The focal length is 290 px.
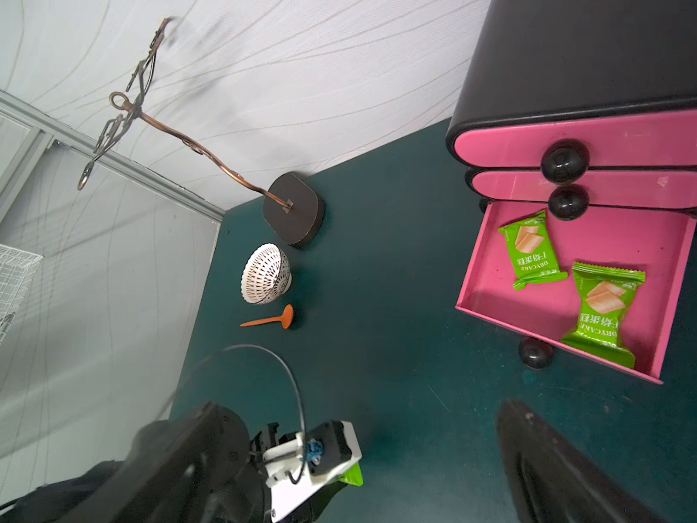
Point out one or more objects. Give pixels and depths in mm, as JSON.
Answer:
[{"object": "bottom pink drawer", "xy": [496, 290], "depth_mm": 352}, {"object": "black cabinet", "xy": [605, 55], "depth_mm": 199}]

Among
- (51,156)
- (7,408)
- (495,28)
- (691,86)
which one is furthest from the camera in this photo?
(51,156)

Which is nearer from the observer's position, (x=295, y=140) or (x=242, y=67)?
(x=242, y=67)

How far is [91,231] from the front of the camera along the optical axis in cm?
65.3

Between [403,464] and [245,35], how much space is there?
1.913 ft

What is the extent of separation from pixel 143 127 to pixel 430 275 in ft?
2.082

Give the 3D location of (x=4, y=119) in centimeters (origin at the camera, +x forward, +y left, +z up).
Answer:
(55.0, 64.4, 24.7)

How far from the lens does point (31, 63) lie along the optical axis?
0.487 meters

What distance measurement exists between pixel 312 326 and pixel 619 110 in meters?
0.450

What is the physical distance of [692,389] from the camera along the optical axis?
24.5 cm

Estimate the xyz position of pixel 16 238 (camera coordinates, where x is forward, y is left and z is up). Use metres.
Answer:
(0.568, 0.636, 0.042)

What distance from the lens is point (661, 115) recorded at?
173mm

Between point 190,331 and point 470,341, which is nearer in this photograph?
point 470,341

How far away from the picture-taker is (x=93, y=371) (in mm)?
643

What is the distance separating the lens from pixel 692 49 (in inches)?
6.75

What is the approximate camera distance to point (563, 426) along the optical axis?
0.285 m

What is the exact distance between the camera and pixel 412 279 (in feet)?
1.427

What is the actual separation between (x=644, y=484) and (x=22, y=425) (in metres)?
0.924
